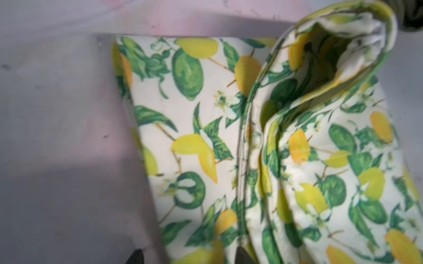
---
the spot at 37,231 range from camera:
7.2 centimeters.
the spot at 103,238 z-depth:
8.4 centimeters.
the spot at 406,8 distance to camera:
26.8 centimeters.
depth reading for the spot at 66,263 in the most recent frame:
7.4 centimeters.
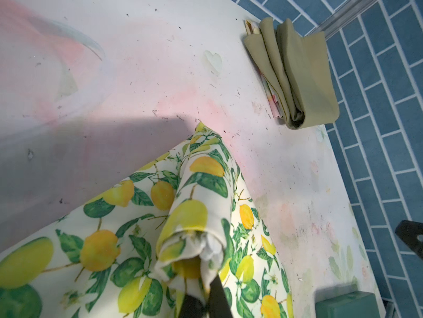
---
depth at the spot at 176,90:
21.8 centimeters.
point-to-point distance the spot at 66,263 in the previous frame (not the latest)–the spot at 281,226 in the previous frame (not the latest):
12.5 centimeters.
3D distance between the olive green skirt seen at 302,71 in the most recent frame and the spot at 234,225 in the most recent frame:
33.5 centimeters.
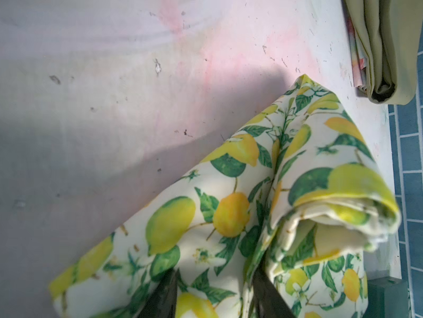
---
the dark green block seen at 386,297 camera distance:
25.6 centimeters.
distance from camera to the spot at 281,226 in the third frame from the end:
12.4 centimeters.
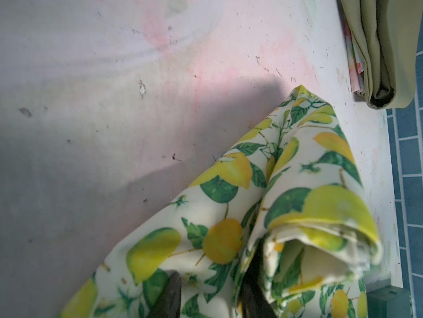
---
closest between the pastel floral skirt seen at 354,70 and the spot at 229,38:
The spot at 229,38.
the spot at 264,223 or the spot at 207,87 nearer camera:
The spot at 264,223.
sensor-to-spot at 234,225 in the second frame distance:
14.8 centimeters.
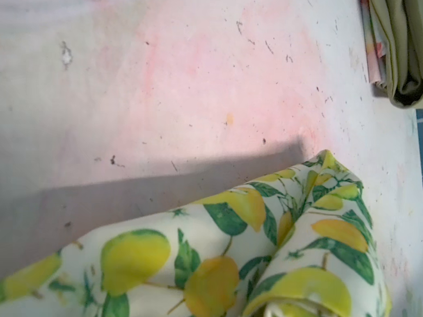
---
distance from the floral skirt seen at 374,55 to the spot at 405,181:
21.4 centimeters.
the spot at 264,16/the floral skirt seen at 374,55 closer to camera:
The spot at 264,16.
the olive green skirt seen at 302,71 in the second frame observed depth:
36.2 centimeters.
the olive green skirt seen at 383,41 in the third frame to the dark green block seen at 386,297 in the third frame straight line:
37.2 centimeters.
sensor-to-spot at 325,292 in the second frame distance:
31.1 centimeters.
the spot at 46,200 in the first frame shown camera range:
7.6 centimeters.
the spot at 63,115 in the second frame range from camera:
13.8 centimeters.
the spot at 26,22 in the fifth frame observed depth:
8.7 centimeters.
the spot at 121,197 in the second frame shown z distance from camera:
12.2 centimeters.
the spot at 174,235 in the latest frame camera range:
8.9 centimeters.
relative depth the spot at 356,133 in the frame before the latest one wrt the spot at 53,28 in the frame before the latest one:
24.1 centimeters.
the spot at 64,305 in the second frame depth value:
8.4 centimeters.
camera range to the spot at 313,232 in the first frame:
13.1 centimeters.
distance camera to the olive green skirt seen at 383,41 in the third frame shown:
28.9 centimeters.
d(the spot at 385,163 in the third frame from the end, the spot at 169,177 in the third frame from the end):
53.6 centimeters.
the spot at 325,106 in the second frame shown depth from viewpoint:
39.8 centimeters.
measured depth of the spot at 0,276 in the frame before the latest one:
5.9 centimeters.
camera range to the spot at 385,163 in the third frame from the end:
41.4 centimeters.
